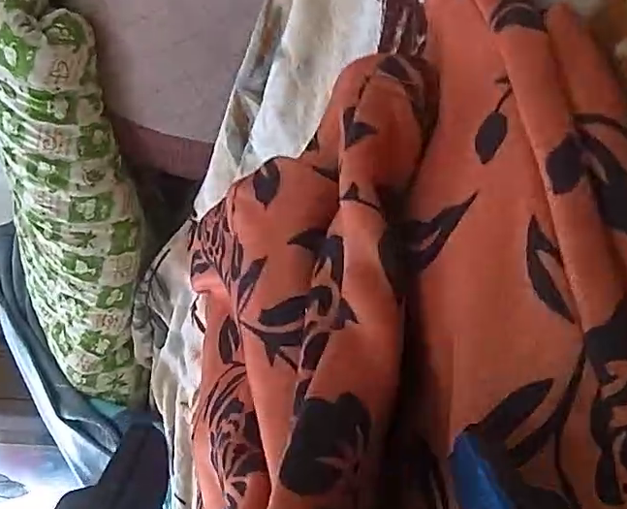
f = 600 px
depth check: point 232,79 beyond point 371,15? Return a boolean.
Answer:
True
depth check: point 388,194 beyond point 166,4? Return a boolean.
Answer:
False
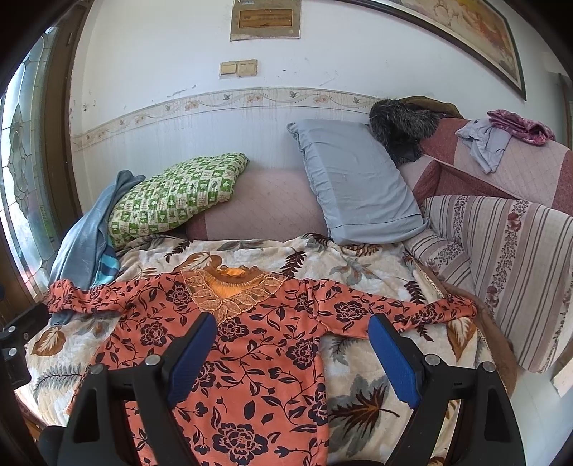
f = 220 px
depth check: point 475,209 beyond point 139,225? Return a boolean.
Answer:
False
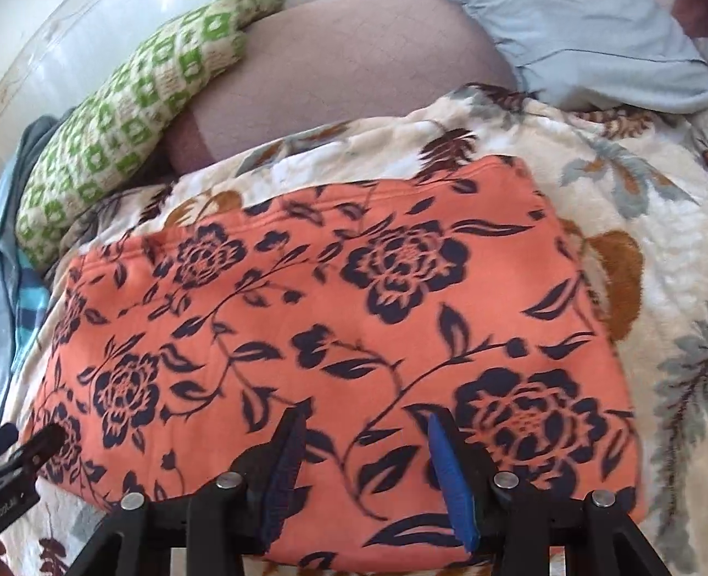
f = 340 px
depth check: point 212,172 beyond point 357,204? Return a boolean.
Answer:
True
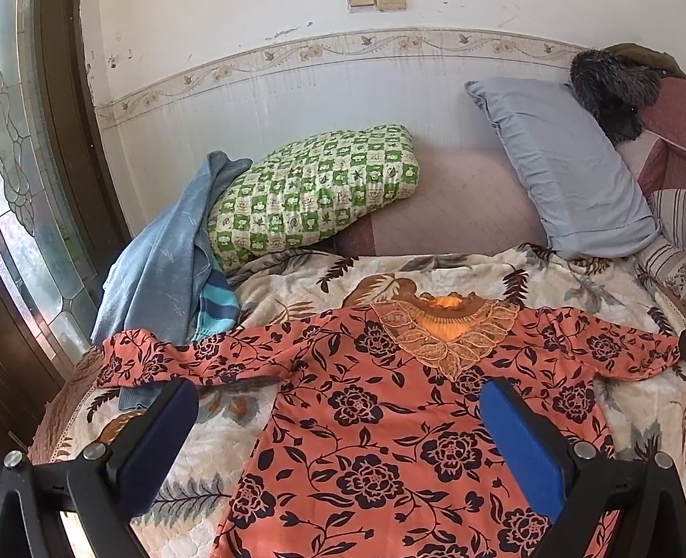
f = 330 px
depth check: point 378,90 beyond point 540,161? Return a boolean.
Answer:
True
